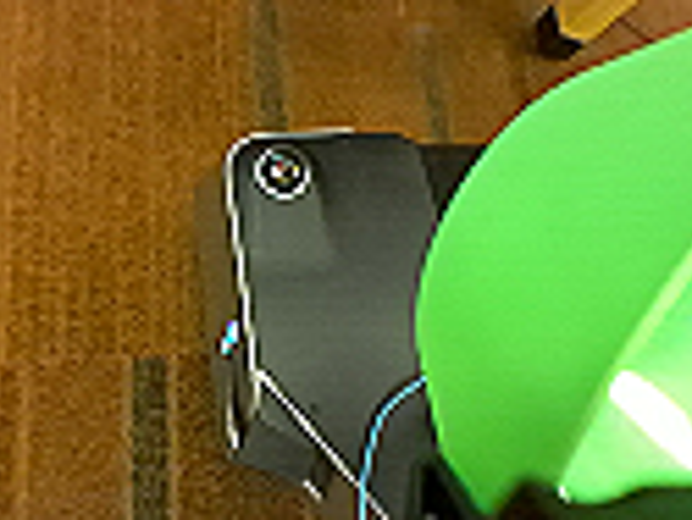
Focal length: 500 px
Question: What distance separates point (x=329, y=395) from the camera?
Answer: approx. 480 millimeters

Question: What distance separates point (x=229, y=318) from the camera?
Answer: approx. 525 millimeters

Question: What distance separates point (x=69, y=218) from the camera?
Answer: approx. 737 millimeters

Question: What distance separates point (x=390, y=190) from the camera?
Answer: approx. 555 millimeters

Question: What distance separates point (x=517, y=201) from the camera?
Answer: approx. 129 millimeters

